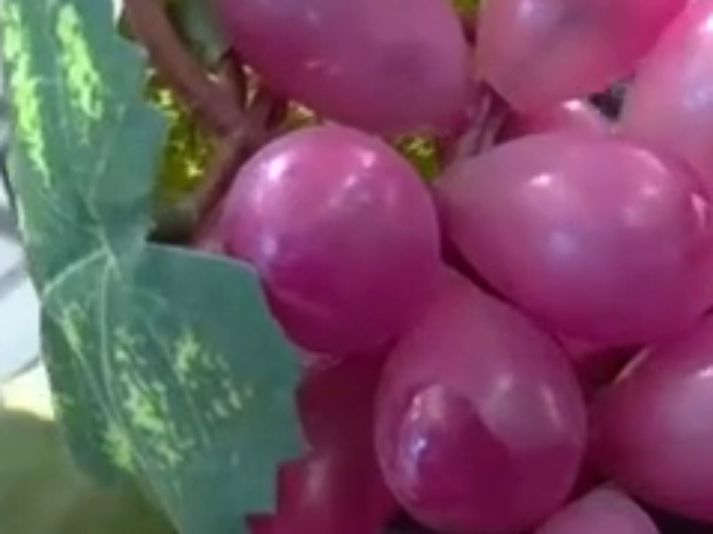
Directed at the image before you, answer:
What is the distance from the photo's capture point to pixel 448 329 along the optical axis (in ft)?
0.275

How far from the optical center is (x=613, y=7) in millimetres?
92

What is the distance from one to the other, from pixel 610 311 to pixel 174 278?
3.8 centimetres

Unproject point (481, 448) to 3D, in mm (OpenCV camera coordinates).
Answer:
(10, 14, 75)

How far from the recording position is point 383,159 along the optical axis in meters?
0.087

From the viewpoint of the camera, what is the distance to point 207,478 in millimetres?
91

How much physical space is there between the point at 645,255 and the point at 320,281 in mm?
28

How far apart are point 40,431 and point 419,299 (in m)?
0.140

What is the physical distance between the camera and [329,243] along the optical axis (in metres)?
0.083

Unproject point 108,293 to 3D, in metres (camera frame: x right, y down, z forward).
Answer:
(-0.022, 0.003, 0.091)

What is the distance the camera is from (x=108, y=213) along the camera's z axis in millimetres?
92

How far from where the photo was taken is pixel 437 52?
96 millimetres

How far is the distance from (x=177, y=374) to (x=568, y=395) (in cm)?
3.5

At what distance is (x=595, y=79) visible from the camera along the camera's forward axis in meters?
0.095

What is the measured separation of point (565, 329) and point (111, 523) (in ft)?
0.470

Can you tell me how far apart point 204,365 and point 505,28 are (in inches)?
1.70

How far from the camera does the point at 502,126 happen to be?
0.324 ft

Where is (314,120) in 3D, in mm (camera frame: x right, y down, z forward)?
(-4, -15, 99)
